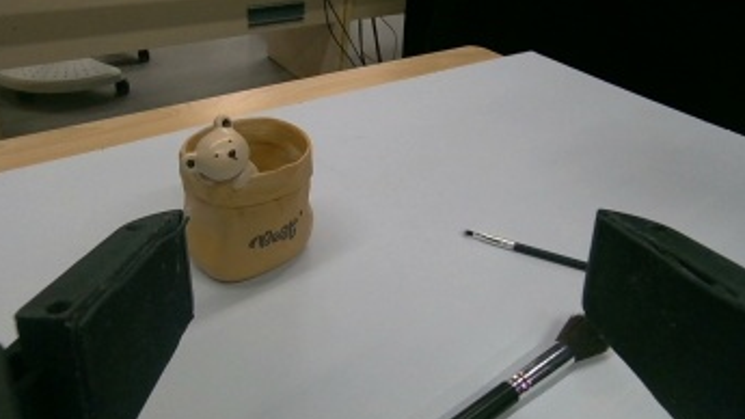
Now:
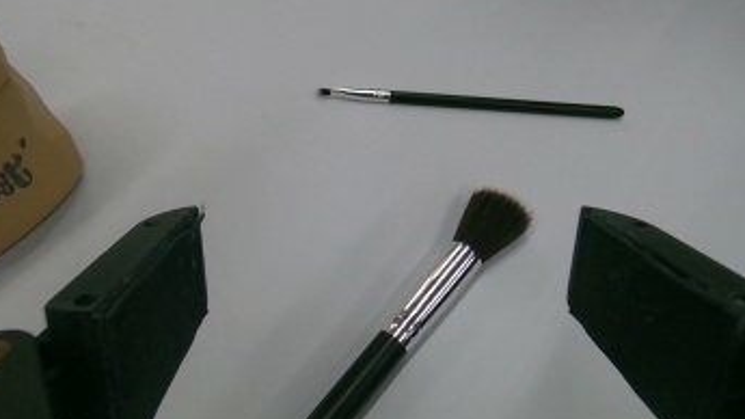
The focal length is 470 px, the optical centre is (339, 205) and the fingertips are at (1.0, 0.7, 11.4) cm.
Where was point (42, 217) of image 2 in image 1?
[283, 261]
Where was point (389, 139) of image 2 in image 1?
[511, 271]
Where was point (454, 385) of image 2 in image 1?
out of view
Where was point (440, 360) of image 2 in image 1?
[540, 417]
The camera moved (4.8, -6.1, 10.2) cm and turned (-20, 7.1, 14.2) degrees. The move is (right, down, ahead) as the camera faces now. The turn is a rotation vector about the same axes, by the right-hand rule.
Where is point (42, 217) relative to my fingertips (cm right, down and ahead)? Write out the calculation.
Same point in image 1: (283, 261)
Lens distortion: small
With the camera's turn undone = (283, 261) rotated by (20, -7.1, -14.2) degrees = (217, 116)
Disparity in x = 217 − 42 = 175 px
Pixels from centre = 217 − 339 = -122 px
Depth = (focal length × move right − pixels from centre × move ahead) / disparity = (470 × 4.8 − (-122) × 10.2) / 175 = (2256 − (-1244.4)) / 175 = 3500.4 / 175 = 20.0 cm
Right of the camera ≈ -12.8 cm
Down from the camera ≈ 0.5 cm
From the fingertips = (right, down, depth) − fingertips = (-12.8, 0.5, 20.0) − (1.0, 0.7, 11.4) = (-13.8, -0.2, 8.6) cm
Is that point where the fingertips would close? no
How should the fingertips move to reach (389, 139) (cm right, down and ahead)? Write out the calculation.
Same point in image 1: (511, 271)
Lens distortion: small
With the camera's turn undone = (511, 271) rotated by (20, -7.1, -14.2) degrees = (442, 70)
Disparity in y = 70 − 139 = -69 px
Pixels from centre = 70 − 205 = -135 px
Depth = (focal length × move down − pixels from centre × move ahead) / disparity = (470 × (-6.1) − (-135) × 10.2) / (-69) = (-2867 − (-1377)) / (-69) = -1490 / (-69) = 21.6 cm
Right of the camera = (x − centre x) × depth / focal length = (389 − 339) × 21.6 / 470 = 2.3 cm
Down from the camera = (y − centre y) × depth / focal length = (139 − 205) × 21.6 / 470 = -3.0 cm
From the fingertips = (right, down, depth) − fingertips = (2.3, -3.0, 21.6) − (1.0, 0.7, 11.4) = (1.3, -3.7, 10.2) cm
Is that point where the fingertips would close? no
